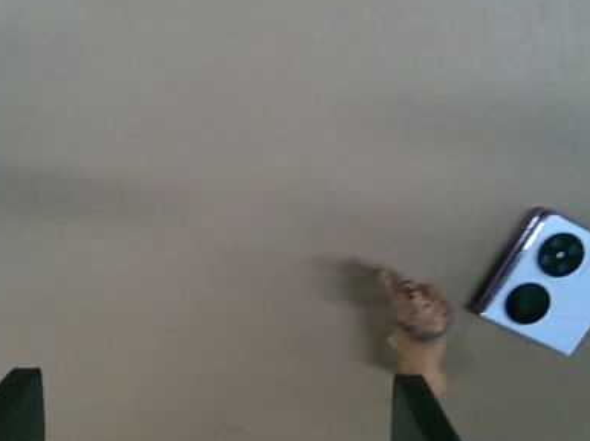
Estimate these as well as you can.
**Question:** To make the phone bump the lion by a sideways shove, should the shove go rightward or leftward, as the camera sees it?
A) leftward B) rightward
**Answer:** A

**Question:** Measured horizontally, which is nearer the left border of the photo: the phone or the lion?
A) the phone B) the lion
**Answer:** B

